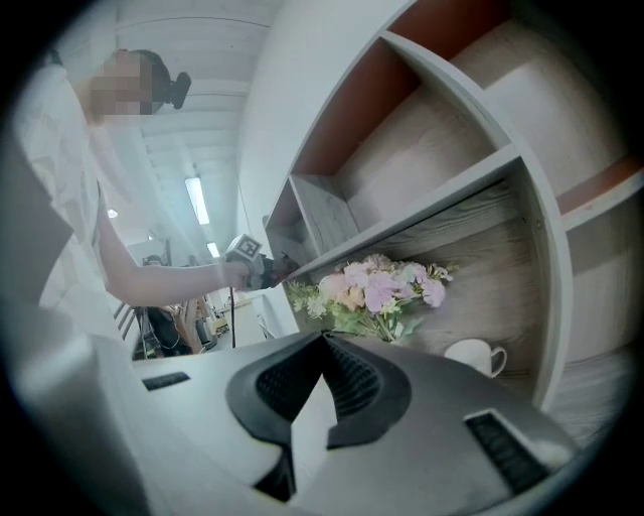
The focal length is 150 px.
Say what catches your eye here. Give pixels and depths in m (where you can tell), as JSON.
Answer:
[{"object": "pink flowers", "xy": [376, 288], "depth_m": 0.216}, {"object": "white cup", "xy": [475, 355]}]

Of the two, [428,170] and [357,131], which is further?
[357,131]

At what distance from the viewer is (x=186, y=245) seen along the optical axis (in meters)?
3.101

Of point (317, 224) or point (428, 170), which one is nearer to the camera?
point (428, 170)

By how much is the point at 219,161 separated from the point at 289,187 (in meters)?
2.182

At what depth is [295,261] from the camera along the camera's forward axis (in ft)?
1.955

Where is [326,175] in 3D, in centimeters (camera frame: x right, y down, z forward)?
(1.0, -20.7, 37.5)

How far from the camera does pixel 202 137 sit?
124.2 centimetres

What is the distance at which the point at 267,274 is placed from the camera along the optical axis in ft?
1.424

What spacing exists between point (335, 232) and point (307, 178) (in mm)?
148

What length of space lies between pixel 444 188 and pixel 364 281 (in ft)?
0.532

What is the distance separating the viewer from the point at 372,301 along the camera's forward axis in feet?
0.704

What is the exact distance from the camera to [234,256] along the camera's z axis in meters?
0.376

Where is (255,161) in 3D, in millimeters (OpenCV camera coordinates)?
(-526, -718, 1015)

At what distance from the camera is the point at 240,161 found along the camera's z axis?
1.436 meters

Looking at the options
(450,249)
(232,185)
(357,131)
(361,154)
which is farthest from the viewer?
(232,185)

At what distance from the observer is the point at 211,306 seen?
332.7 centimetres

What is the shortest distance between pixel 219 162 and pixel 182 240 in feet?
7.952
